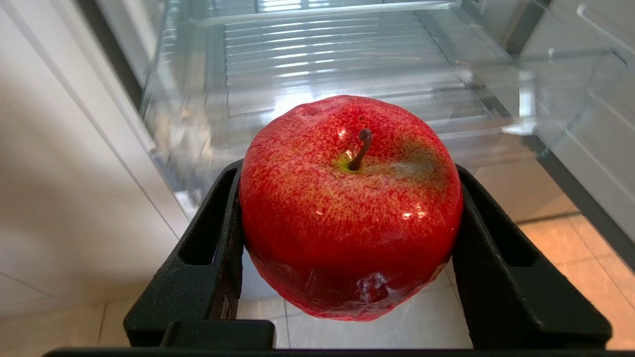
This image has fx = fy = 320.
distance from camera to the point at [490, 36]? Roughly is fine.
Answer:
47 cm
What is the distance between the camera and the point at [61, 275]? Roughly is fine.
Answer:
84 cm
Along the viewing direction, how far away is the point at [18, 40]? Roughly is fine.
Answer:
37 cm
